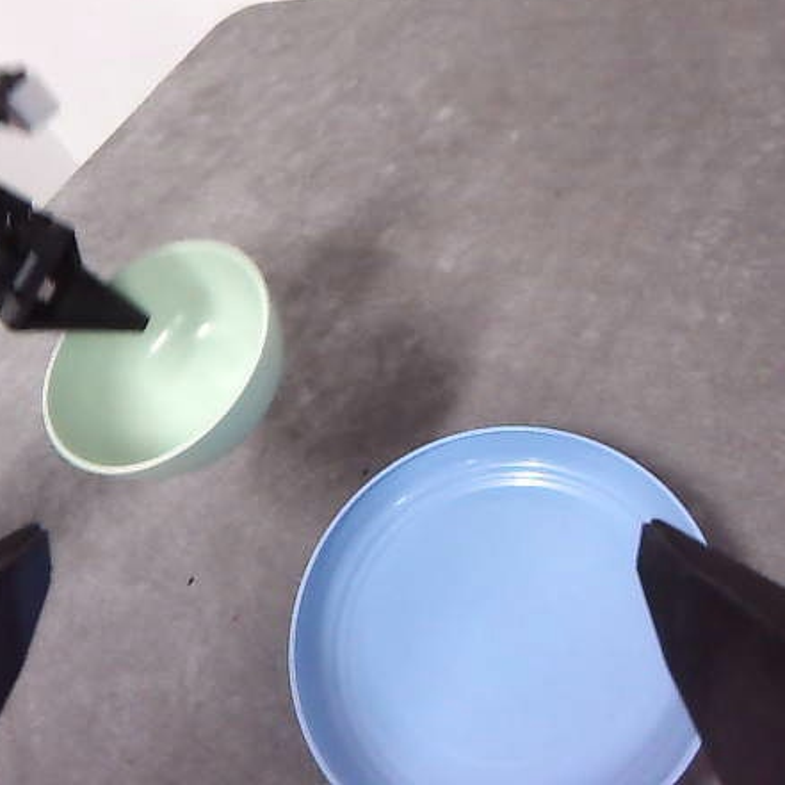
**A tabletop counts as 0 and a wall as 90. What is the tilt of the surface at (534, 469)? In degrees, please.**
33 deg.

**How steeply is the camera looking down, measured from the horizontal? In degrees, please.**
47 deg.

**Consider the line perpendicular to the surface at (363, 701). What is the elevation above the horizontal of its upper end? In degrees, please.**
73 deg.

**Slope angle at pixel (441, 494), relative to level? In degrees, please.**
20 deg.

